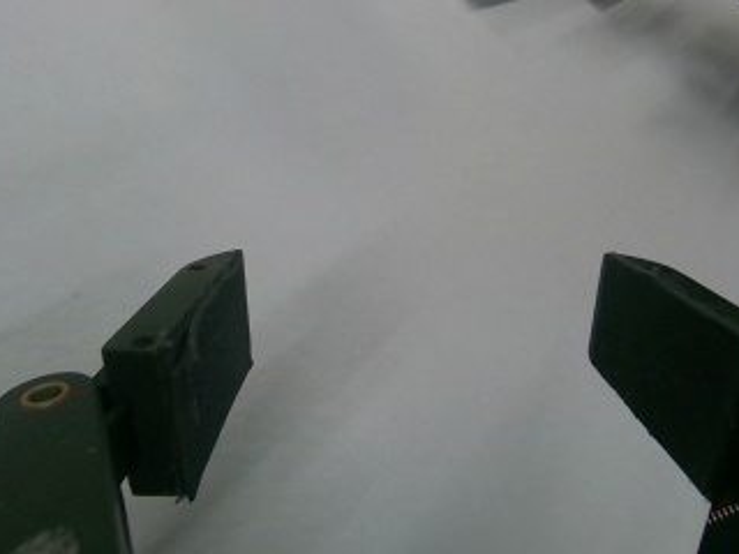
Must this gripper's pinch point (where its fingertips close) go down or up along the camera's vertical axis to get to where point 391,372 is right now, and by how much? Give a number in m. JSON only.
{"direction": "down", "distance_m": 0.027}

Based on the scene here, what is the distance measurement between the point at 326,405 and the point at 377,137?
0.109m

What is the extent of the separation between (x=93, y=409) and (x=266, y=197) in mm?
116

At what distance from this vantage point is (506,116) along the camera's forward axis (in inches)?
9.31

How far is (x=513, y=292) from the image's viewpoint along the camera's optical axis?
0.187 m

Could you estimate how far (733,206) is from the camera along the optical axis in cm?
27.0

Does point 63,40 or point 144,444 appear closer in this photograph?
point 144,444

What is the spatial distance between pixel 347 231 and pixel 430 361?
2.05 inches

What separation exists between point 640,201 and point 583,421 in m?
0.127

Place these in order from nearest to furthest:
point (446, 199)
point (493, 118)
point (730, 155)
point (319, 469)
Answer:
1. point (319, 469)
2. point (446, 199)
3. point (493, 118)
4. point (730, 155)

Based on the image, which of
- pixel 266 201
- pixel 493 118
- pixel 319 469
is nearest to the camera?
pixel 319 469

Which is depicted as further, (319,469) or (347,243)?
(347,243)

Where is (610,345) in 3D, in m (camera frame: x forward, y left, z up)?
(0.097, -0.047, -0.013)

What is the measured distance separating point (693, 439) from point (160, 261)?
0.134 metres

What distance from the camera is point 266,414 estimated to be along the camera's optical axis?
0.446 ft

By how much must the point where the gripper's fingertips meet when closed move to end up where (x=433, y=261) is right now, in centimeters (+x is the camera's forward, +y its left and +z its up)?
(6.9, -1.3, 0.7)

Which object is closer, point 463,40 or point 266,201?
point 266,201

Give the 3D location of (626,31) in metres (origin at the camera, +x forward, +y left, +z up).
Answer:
(0.326, -0.169, 0.161)

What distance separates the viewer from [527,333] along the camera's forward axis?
18.0 centimetres

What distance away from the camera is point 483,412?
0.523 ft

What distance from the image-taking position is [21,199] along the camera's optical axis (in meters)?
0.140

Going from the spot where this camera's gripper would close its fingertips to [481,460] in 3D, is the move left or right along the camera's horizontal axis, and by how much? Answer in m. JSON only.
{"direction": "right", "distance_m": 0.024}

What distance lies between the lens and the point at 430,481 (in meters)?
0.143

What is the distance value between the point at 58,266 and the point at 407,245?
10.8cm

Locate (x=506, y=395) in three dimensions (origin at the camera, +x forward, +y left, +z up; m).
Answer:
(0.165, -0.045, -0.039)

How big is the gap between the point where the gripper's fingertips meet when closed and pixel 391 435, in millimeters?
56

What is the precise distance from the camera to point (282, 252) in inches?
6.34
